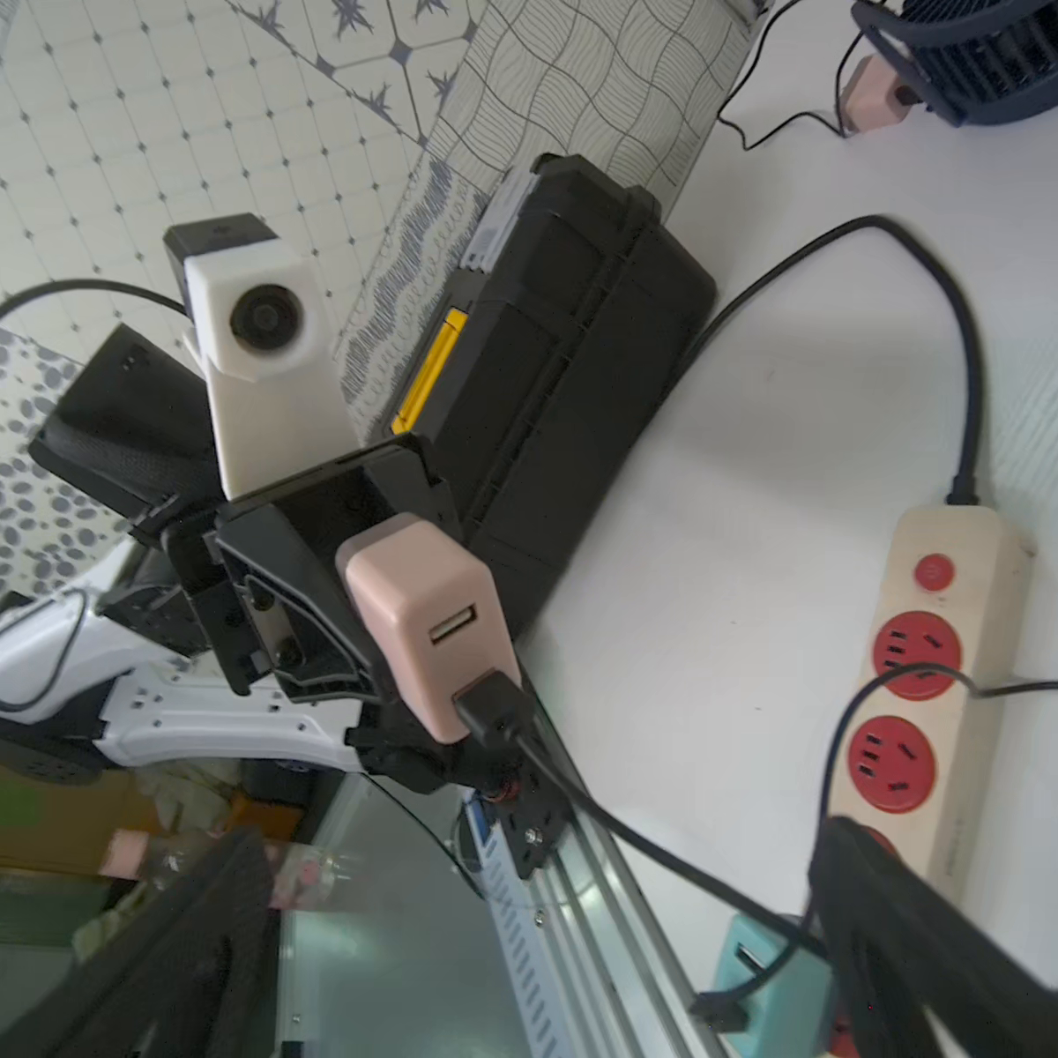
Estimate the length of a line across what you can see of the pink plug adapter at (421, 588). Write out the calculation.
Physical size ≈ 4.6 cm
Opposite edges: (388, 521), (470, 684)
Apparent size = sqrt((470 - 388)^2 + (684 - 521)^2) = 182 px
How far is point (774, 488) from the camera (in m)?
0.407
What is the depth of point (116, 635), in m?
0.423
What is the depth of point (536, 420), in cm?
50.1
